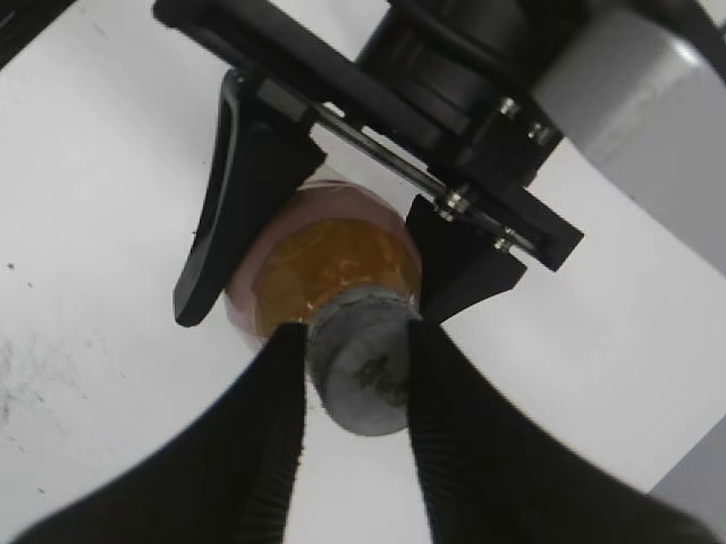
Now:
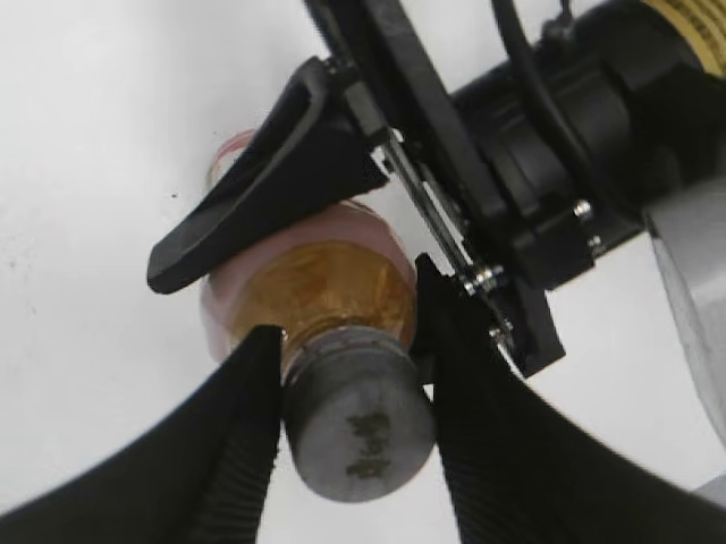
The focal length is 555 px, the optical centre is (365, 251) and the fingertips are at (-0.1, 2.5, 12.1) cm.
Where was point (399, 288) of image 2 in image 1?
[386, 240]
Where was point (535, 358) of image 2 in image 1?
[556, 249]
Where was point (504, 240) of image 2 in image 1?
[451, 163]
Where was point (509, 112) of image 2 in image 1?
[407, 47]
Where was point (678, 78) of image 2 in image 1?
out of view
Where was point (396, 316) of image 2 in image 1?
[391, 266]
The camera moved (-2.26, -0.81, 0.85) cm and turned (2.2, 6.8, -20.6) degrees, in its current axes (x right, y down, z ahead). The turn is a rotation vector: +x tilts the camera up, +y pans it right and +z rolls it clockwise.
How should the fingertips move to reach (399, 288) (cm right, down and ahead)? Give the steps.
Same point in image 1: (386, 240)
Lens distortion: small
With the camera's turn undone = (386, 240) rotated by (-2.2, -6.8, 20.6) degrees = (320, 257)
Disparity in x = 320 - 399 = -79 px
Pixels from centre = 320 - 365 = -45 px
Depth = (focal length × move right - pixels from centre × move ahead) / disparity = (555 × (-2.26) - (-45) × 0.85) / (-79) = (-1254.3 - (-38.25)) / (-79) = -1216.05 / (-79) = 15.4 cm
Right of the camera = (x - centre x) × depth / focal length = (399 - 365) × 15.4 / 555 = 0.9 cm
Down from the camera = (y - centre y) × depth / focal length = (288 - 251) × 15.4 / 555 = 1.0 cm
Offset = (right, down, depth) - fingertips = (0.9, 1.0, 15.4) - (-0.1, 2.5, 12.1) = (1.0, -1.5, 3.3) cm
Between the fingers? no
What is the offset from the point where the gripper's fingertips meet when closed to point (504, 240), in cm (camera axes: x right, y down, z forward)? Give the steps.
Same point in image 1: (451, 163)
Lens distortion: small
With the camera's turn undone = (451, 163) rotated by (-2.2, -6.8, 20.6) degrees = (407, 209)
Disparity in x = 407 - 504 = -97 px
Pixels from centre = 407 - 365 = 42 px
Depth = (focal length × move right - pixels from centre × move ahead) / disparity = (555 × (-2.26) - 42 × 0.85) / (-97) = (-1254.3 - 35.7) / (-97) = -1290 / (-97) = 13.3 cm
Right of the camera = (x - centre x) × depth / focal length = (504 - 365) × 13.3 / 555 = 3.3 cm
Down from the camera = (y - centre y) × depth / focal length = (240 - 251) × 13.3 / 555 = -0.3 cm
Offset = (right, down, depth) - fingertips = (3.3, -0.3, 13.3) - (-0.1, 2.5, 12.1) = (3.4, -2.8, 1.2) cm
Between the fingers? no
